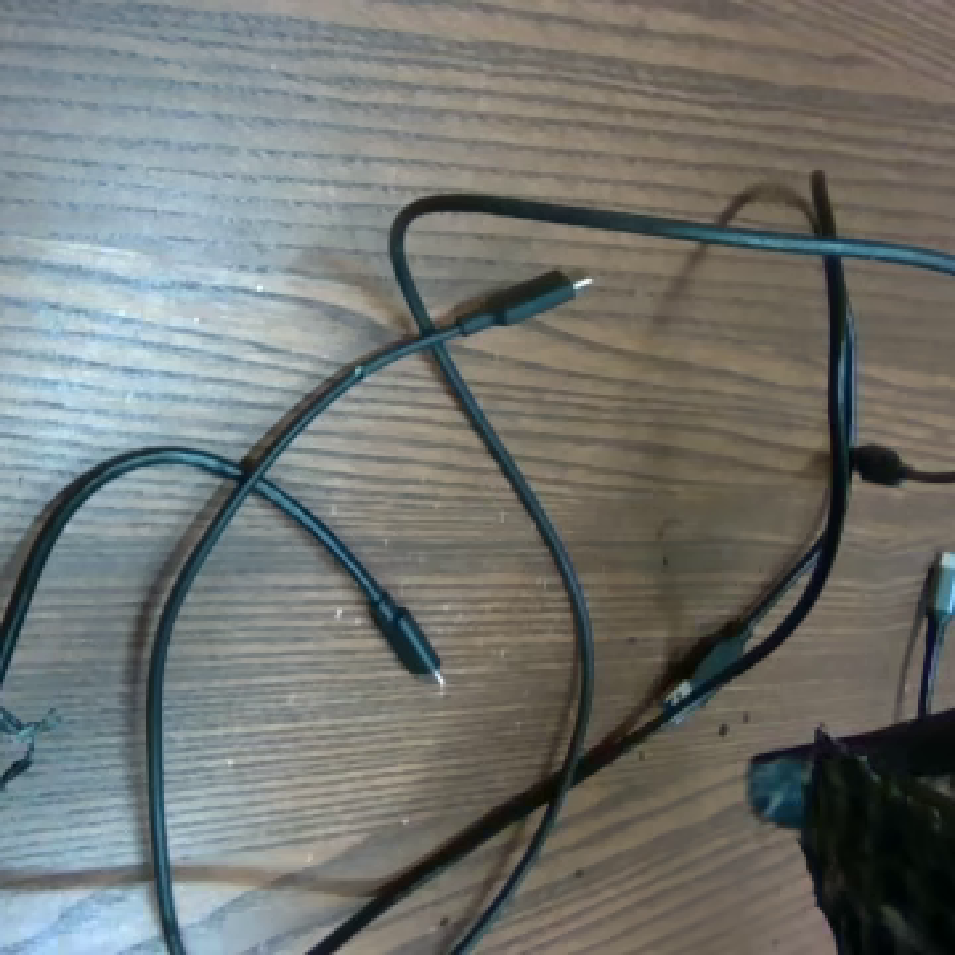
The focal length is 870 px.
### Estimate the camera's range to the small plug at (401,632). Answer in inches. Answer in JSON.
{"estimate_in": 10.1}

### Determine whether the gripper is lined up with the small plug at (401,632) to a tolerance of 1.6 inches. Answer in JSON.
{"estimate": false}

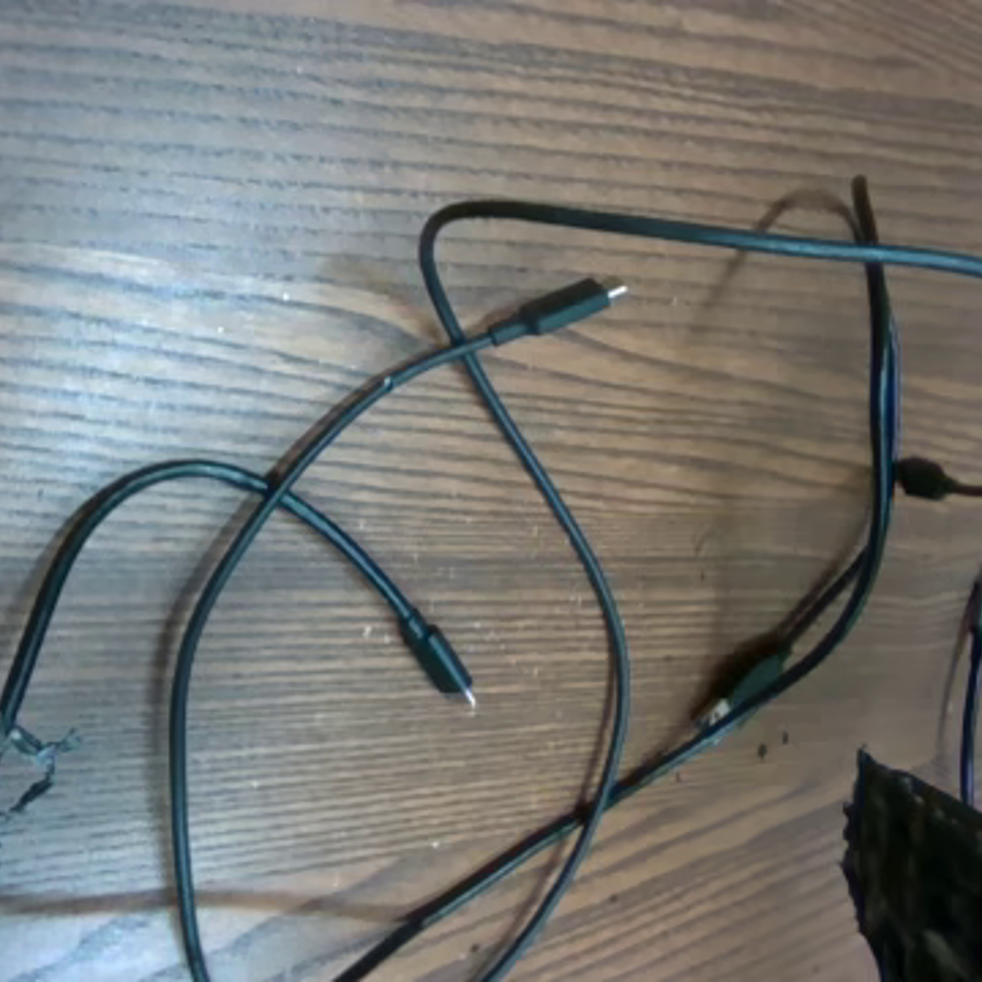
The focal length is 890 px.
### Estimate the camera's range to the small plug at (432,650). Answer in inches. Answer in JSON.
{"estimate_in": 10.1}

